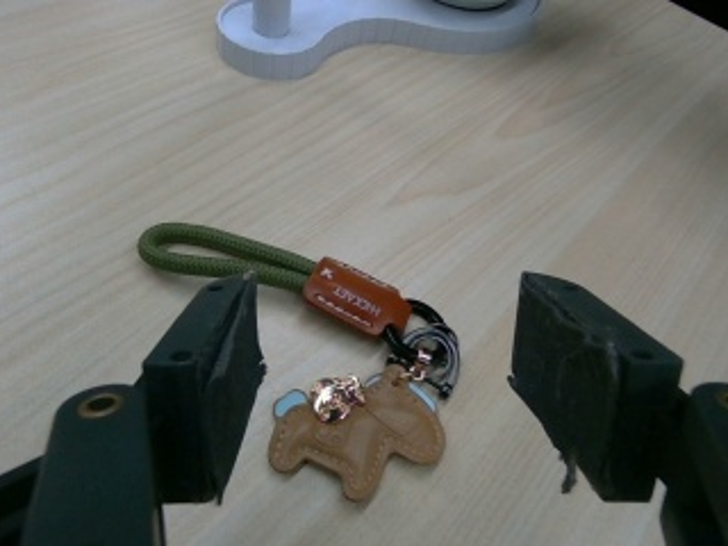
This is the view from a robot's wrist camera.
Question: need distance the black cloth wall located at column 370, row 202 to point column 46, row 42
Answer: This photo doesn't show any black cloth wall.

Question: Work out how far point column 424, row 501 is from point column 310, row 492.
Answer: 36 mm.

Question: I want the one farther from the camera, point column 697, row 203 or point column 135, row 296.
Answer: Point column 697, row 203.

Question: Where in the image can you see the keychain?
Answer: column 378, row 422

